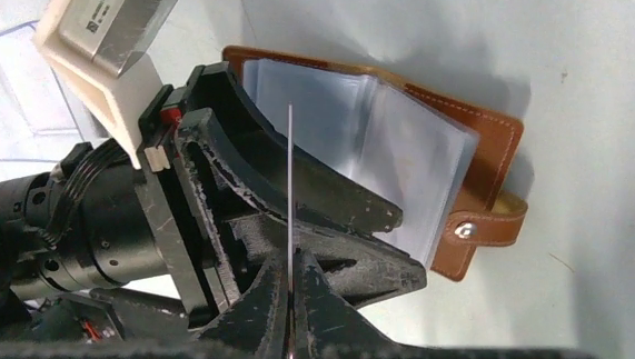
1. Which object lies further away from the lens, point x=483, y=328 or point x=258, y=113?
point x=483, y=328
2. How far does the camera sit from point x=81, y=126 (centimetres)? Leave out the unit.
41.5
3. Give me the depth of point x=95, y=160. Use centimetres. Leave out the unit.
20.0
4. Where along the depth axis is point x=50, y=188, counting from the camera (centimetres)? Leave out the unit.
19.6
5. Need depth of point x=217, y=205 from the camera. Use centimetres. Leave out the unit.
17.2
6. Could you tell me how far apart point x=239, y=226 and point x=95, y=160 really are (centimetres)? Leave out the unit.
7.3
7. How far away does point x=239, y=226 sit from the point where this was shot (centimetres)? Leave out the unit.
17.9
